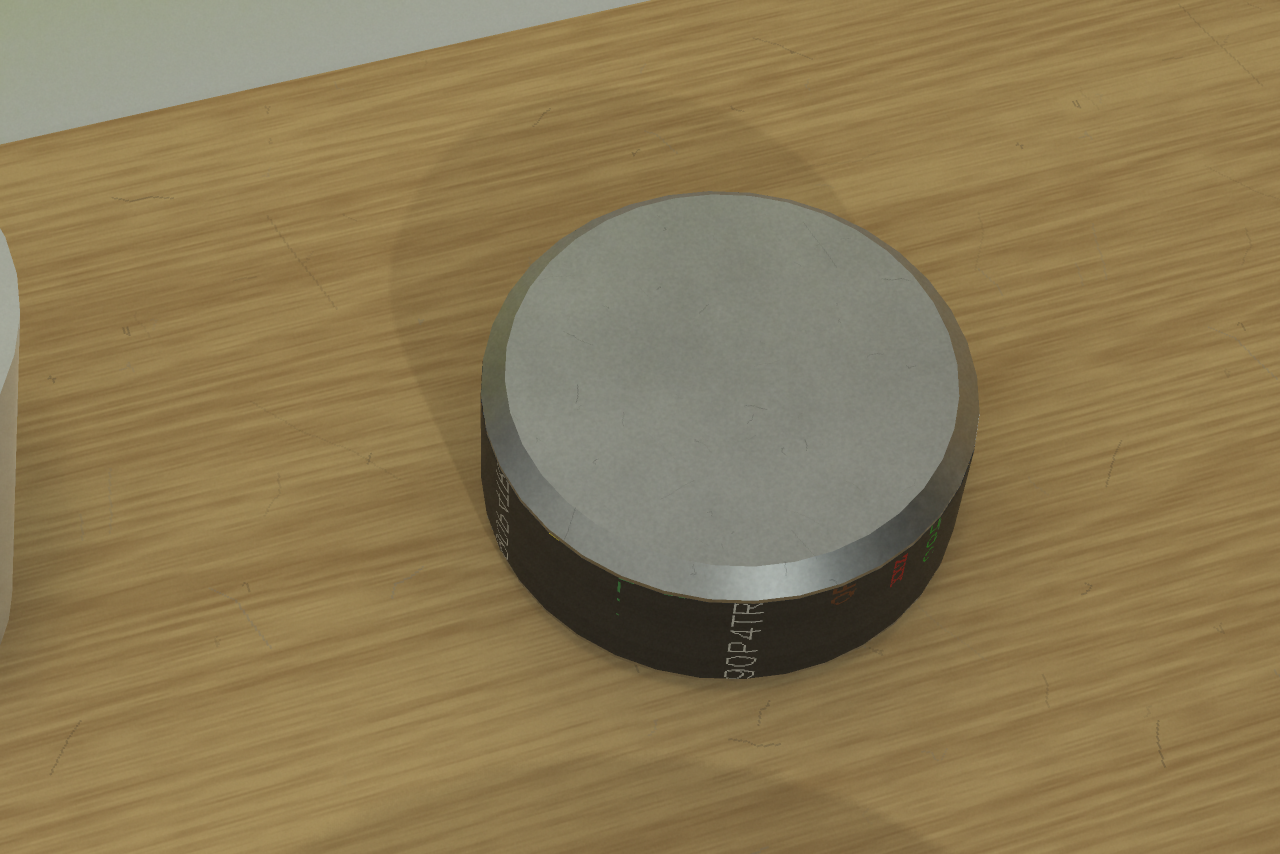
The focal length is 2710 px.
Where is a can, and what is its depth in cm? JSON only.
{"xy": [725, 434], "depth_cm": 45.1}
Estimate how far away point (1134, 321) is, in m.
0.512
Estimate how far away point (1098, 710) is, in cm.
46.5
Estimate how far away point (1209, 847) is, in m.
0.451
